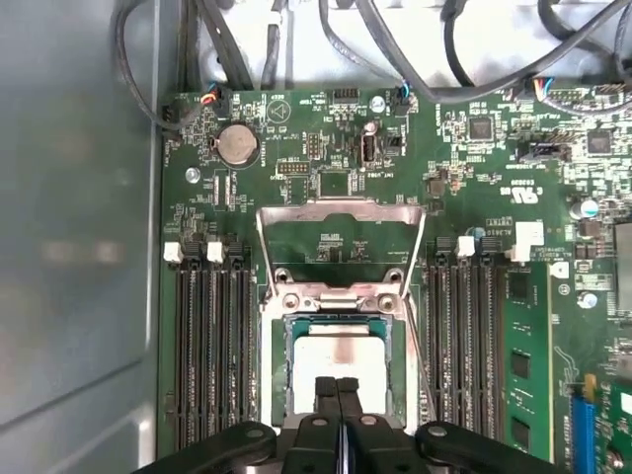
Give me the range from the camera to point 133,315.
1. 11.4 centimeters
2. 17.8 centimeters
2. 17.8 centimeters
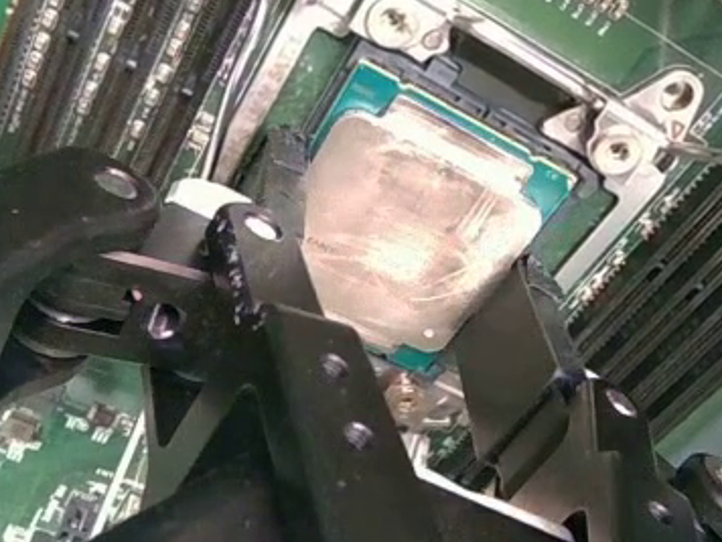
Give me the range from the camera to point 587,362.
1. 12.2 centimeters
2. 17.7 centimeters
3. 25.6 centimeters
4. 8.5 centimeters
2. 17.7 centimeters
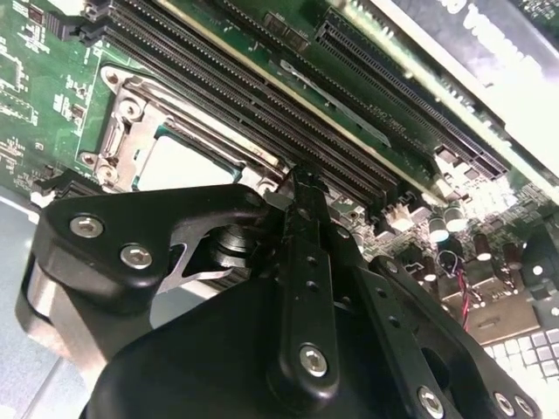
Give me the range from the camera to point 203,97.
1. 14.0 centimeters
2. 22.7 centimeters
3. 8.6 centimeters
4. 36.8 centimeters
1. 14.0 centimeters
